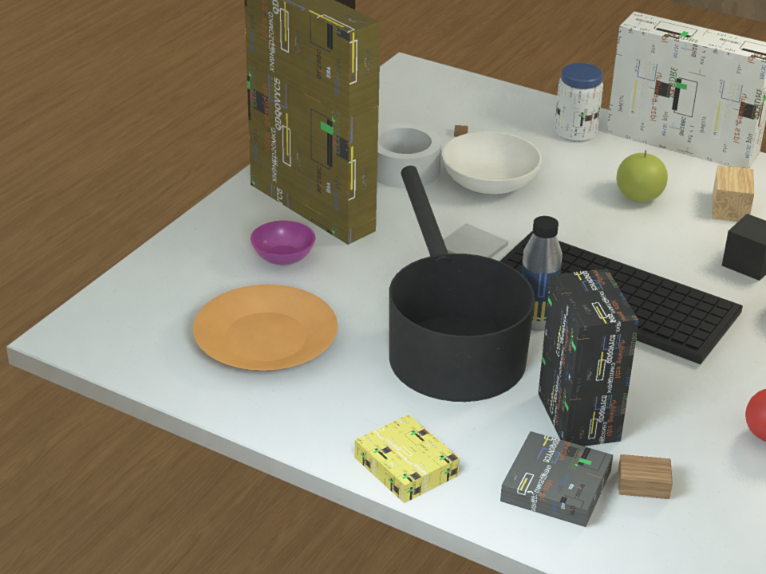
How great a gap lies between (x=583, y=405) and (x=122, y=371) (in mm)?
541

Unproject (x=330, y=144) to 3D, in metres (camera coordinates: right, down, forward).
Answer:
(-0.068, -0.184, 1.910)

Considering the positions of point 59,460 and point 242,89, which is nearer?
point 59,460

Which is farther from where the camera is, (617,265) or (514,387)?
(617,265)

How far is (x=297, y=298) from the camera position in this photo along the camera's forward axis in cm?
184.0

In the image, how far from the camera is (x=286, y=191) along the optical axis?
202.8 cm

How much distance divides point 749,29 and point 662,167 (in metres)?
2.786

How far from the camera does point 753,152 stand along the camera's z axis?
2153mm

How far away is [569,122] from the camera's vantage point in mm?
2193

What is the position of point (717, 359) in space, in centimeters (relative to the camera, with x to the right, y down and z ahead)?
(40.4, 8.7, 178.1)

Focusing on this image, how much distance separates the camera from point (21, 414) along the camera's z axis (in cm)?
303.4

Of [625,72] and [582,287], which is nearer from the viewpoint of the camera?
[582,287]

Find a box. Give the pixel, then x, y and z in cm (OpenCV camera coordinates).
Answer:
(557, 478), at (18.4, 20.3, 156.2)

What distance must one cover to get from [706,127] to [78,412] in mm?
1499

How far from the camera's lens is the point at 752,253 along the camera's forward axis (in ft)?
6.263

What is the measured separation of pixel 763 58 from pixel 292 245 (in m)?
0.708

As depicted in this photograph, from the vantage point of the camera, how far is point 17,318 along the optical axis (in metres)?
3.308

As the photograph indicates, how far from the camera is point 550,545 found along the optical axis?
1516 millimetres
